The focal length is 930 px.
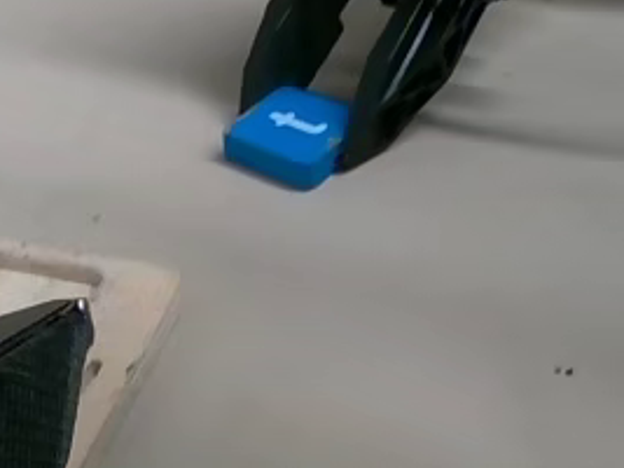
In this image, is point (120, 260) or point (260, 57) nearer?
point (120, 260)

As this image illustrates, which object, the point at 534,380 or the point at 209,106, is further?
the point at 209,106

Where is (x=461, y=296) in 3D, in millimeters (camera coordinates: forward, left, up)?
(220, -36, -15)

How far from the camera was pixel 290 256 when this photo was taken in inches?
9.17

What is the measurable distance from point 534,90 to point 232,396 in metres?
0.158

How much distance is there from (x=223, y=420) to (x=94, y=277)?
0.180ft

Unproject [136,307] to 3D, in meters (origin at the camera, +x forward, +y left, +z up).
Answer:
(0.214, 0.041, -0.017)

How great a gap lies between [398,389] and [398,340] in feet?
0.051

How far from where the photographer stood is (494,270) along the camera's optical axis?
0.228 m

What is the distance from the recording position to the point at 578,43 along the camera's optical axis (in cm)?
32.3

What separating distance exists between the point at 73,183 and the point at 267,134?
0.056m

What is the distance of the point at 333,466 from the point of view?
0.592 ft

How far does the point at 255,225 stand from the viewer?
243 mm

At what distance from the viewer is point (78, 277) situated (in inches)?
8.84

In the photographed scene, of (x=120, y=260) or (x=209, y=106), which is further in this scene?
(x=209, y=106)

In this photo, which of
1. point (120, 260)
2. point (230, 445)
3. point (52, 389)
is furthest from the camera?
point (120, 260)

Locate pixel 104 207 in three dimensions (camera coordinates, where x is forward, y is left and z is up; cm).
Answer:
(24.9, 5.6, 0.7)

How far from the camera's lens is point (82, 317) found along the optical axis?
10.2 centimetres

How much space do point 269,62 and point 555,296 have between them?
11.6cm

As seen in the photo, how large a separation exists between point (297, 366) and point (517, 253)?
6.8 centimetres

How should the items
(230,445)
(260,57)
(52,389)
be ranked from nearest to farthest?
(52,389) < (230,445) < (260,57)

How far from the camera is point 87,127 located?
11.02 inches

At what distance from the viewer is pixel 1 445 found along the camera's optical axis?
7.7 centimetres
